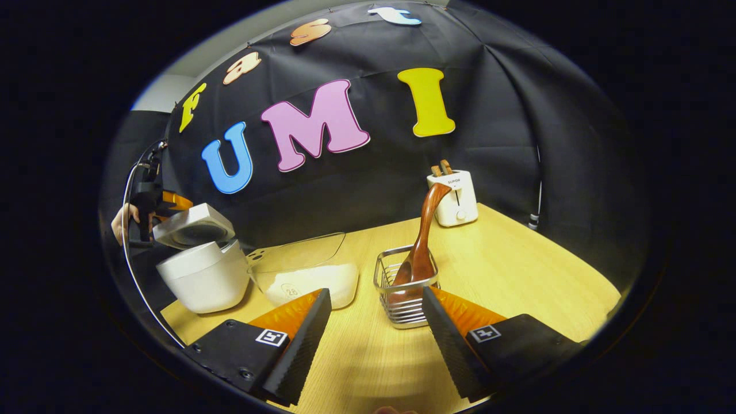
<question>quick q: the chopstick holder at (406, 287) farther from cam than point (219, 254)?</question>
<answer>no</answer>
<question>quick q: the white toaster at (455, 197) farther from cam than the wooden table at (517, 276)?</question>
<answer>yes</answer>
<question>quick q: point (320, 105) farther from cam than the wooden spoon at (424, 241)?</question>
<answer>yes</answer>
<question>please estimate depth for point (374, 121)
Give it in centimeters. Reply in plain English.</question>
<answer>The depth of point (374, 121) is 55.0 cm.</answer>
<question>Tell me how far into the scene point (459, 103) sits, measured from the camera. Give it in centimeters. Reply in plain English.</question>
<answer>Point (459, 103) sits 48.3 cm from the camera.</answer>
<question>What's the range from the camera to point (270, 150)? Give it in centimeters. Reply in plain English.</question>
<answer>Along the camera's viewing axis, point (270, 150) is 59.8 cm out.</answer>
